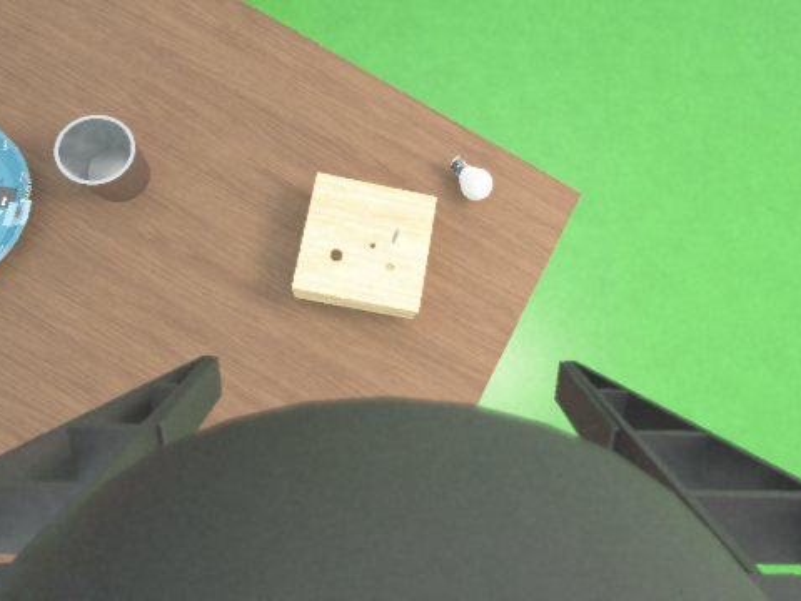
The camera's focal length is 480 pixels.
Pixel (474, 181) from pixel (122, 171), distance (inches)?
12.0 inches.
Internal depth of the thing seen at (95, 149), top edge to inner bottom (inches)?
1.6 inches.
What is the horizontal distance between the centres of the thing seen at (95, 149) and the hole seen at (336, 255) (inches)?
8.5 inches.
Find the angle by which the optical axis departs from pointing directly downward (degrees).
14 deg.
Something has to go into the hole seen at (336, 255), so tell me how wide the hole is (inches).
0.5 inches.
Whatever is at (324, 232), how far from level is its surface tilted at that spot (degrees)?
0 deg.
